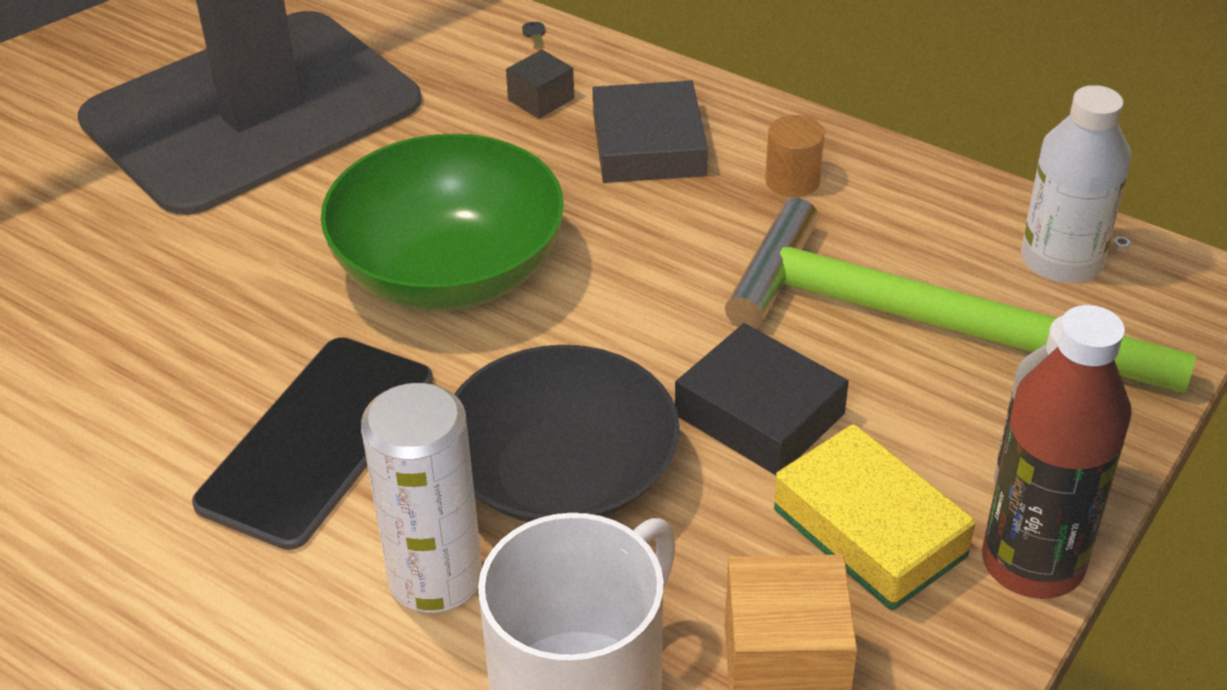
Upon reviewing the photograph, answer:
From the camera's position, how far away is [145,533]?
963 millimetres

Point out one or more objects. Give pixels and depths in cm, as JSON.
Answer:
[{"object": "can", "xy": [424, 495], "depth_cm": 84.7}, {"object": "cube", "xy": [789, 623], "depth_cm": 83.7}]

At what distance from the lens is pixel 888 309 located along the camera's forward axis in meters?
1.077

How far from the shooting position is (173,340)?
3.545 feet

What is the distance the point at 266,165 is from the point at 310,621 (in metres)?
0.406

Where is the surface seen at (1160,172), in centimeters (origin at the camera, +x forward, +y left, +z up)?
(266.5, -87.6, 27.7)

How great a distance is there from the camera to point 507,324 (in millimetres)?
1087

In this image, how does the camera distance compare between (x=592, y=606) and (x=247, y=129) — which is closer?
(x=592, y=606)

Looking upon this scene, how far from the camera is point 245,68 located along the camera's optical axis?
1.199 metres

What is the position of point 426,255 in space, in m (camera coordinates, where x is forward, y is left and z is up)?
(1.132, 0.127, 0.061)

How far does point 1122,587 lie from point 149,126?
1.364 m

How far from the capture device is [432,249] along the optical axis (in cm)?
113.6

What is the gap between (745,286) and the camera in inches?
42.22

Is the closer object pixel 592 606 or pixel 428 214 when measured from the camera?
pixel 592 606

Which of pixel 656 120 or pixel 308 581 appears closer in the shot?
pixel 308 581

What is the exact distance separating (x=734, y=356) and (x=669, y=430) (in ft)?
0.247

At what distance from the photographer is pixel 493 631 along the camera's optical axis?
2.597 feet

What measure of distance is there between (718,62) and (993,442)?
1977 millimetres
